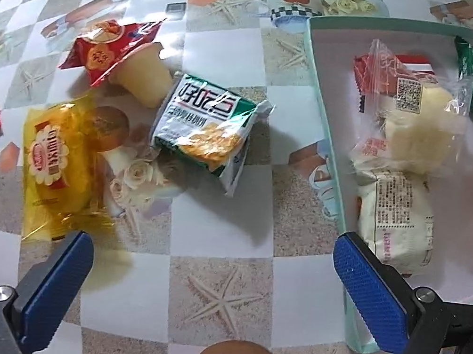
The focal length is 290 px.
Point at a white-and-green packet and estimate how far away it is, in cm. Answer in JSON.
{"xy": [211, 126], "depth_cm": 17.8}
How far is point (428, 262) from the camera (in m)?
0.136
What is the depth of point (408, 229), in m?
0.142
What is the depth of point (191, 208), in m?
0.189
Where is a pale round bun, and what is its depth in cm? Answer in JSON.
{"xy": [414, 131], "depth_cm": 13.0}
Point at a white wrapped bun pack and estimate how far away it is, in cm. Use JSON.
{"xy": [394, 216], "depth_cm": 14.8}
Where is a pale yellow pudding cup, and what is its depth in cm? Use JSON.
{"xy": [142, 79], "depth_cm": 19.9}
